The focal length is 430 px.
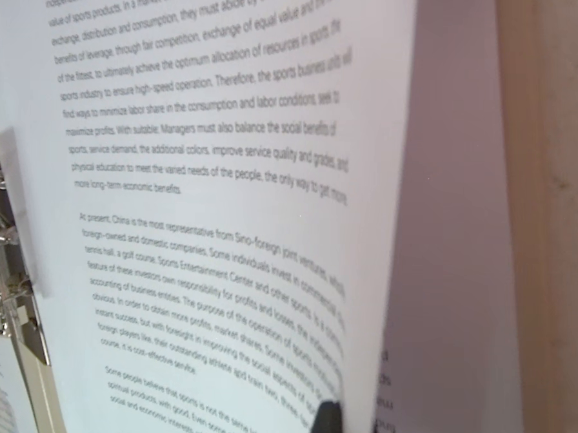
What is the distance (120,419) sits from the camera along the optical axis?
21.3 centimetres

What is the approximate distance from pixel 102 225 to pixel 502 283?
0.498 ft

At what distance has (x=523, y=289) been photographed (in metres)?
0.09

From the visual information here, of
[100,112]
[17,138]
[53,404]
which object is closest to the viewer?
[100,112]

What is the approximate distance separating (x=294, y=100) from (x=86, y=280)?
0.14 metres

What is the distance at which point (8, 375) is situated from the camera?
0.944ft

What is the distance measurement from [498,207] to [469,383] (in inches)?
1.66

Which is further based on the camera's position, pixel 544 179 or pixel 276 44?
pixel 276 44

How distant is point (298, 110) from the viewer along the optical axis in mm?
111

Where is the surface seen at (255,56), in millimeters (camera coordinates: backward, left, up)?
(-116, 9, 41)

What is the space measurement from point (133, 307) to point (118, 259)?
1.9cm

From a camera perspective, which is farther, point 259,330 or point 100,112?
point 100,112

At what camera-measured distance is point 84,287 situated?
20.6cm

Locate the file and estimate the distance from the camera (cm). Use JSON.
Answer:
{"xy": [211, 92], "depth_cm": 13.0}

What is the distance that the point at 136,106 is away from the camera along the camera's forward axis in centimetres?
15.4

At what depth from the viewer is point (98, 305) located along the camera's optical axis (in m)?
0.20

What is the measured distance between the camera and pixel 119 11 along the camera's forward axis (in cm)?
14.8

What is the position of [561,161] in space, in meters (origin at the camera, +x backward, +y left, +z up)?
(-0.080, -0.054, 0.010)
